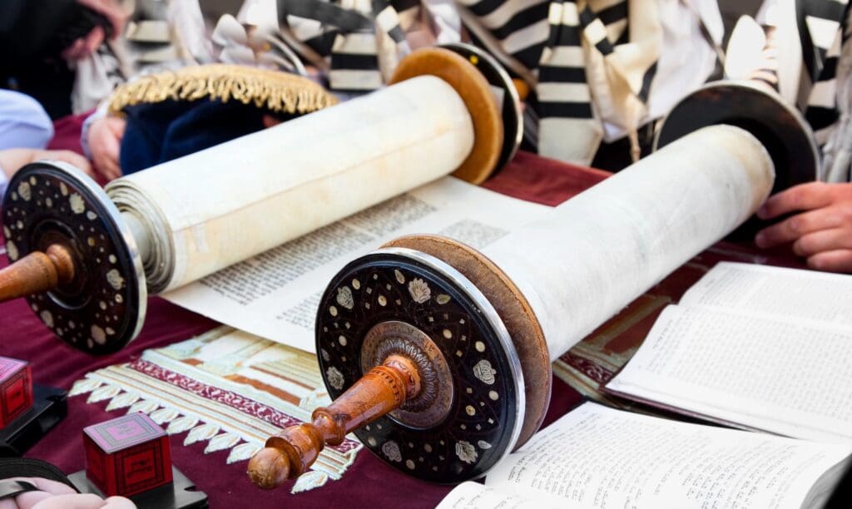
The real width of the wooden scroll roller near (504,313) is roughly 15 cm.
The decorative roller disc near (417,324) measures 18 cm across.
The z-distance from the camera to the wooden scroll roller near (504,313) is 101 cm.
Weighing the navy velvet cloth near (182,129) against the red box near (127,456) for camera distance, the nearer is the red box.
